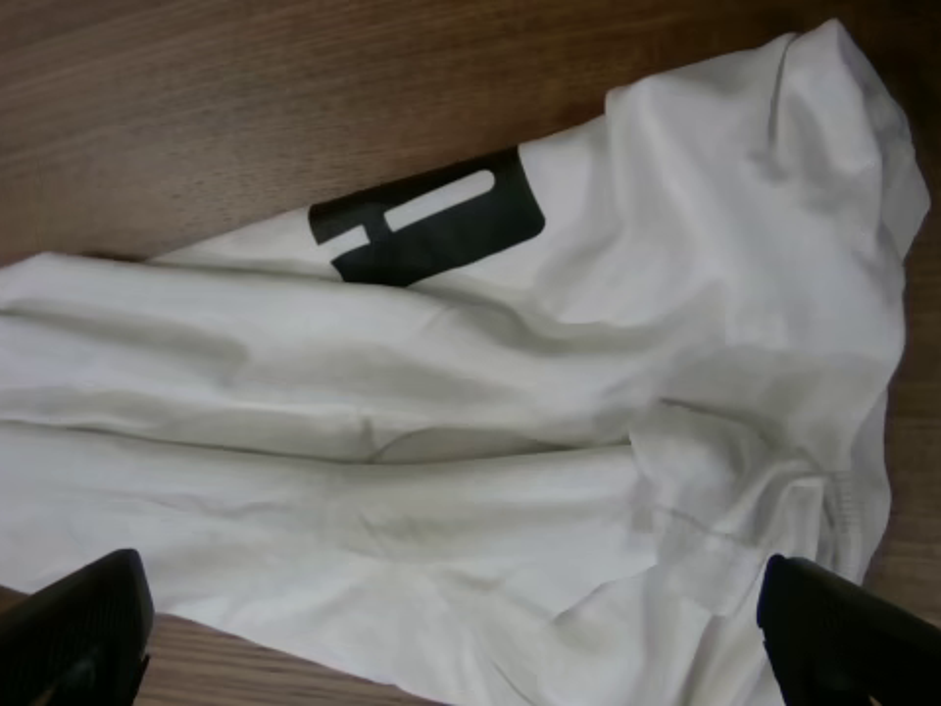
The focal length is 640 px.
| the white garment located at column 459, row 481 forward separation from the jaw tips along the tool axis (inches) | 4.6 |
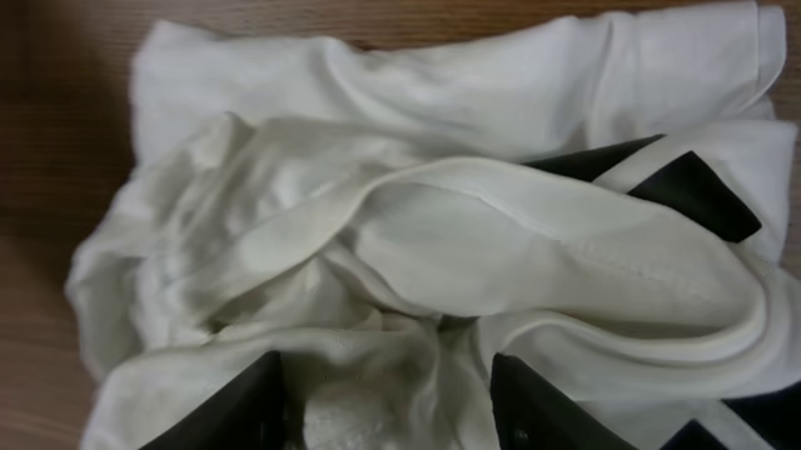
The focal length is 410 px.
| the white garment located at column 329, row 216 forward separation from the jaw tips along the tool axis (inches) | 1.0 |
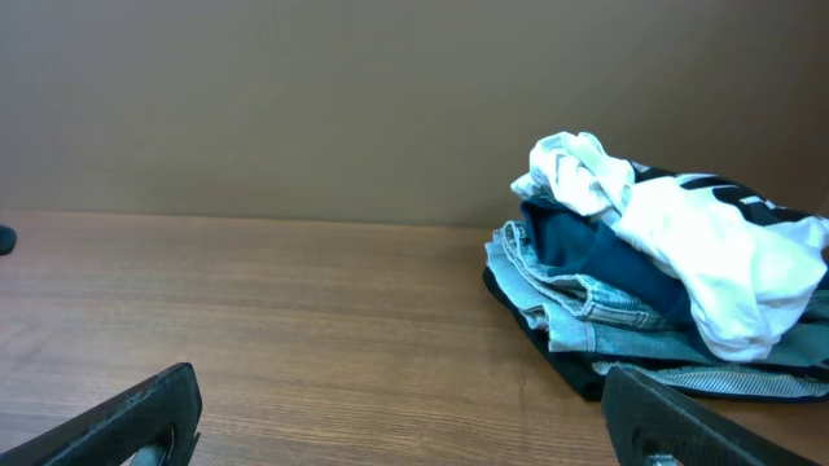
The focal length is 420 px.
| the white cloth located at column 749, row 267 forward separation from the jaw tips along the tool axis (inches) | 7.1 |
